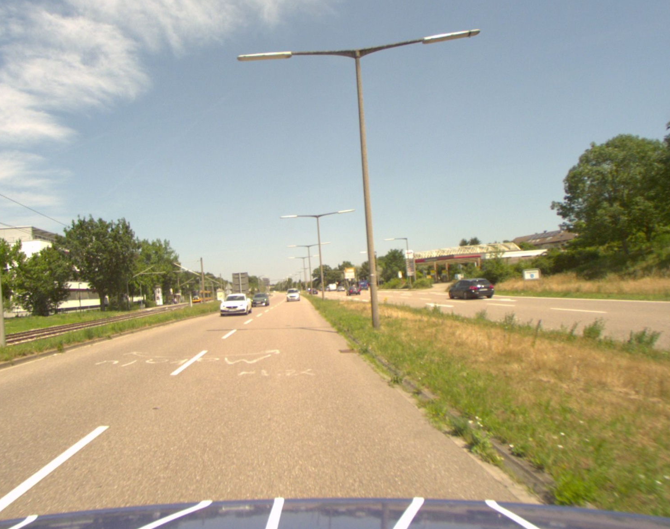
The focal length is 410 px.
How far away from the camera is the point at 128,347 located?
39.6 feet

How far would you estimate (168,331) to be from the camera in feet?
55.3

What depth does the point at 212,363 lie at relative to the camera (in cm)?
916

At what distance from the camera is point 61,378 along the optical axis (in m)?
7.70

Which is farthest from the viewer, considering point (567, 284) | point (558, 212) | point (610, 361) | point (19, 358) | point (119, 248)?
point (119, 248)

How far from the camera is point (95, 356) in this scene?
33.5 feet

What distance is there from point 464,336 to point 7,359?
10.8m

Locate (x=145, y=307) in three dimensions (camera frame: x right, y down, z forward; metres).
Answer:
(-29.11, 6.47, 58.75)

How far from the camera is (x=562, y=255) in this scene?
48.4 m

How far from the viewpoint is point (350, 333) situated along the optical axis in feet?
43.3

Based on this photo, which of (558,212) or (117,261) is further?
(117,261)

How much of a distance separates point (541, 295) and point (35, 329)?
34.8 meters

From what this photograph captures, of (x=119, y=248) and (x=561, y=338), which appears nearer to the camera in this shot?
(x=561, y=338)

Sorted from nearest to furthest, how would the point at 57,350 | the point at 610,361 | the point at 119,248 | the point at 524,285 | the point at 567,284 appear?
the point at 610,361 < the point at 57,350 < the point at 567,284 < the point at 524,285 < the point at 119,248

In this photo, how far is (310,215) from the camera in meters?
41.4

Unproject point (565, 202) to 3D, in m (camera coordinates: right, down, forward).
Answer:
(19.86, -5.34, 40.15)

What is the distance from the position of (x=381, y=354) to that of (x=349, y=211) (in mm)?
33327

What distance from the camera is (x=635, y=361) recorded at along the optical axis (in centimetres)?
728

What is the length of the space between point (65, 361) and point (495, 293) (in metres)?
24.9

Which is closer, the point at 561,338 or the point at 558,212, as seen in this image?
the point at 561,338

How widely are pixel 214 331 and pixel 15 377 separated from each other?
8967 millimetres

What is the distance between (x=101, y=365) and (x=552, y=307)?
18812 mm

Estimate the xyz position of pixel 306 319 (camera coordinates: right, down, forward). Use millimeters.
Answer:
(-1717, 2941, 21823)
